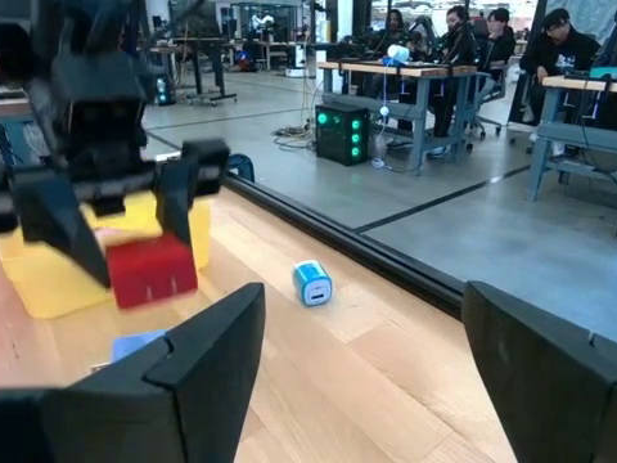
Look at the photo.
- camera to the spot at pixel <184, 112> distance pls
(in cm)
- The depth is 508.7 cm.
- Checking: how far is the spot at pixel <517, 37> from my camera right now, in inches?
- It's 157.2 in away.
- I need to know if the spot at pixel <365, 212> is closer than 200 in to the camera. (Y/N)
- Y
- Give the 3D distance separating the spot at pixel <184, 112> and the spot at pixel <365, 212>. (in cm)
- Estimated: 334.3 cm.
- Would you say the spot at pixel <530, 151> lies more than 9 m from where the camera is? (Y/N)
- N
